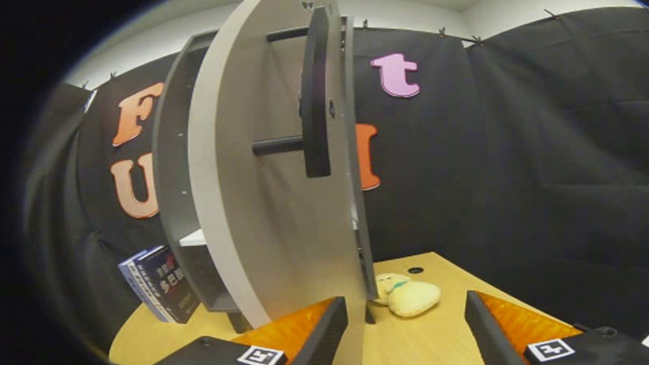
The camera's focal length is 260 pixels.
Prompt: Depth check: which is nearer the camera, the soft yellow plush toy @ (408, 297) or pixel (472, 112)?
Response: The soft yellow plush toy @ (408, 297).

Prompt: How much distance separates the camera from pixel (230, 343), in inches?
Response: About 3.3 inches.

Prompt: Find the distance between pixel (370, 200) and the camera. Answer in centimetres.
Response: About 105.2 centimetres.

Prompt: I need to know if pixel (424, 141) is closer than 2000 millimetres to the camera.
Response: Yes.

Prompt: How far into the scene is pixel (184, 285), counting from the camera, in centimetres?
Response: About 73.1 centimetres.

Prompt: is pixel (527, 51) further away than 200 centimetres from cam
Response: No.

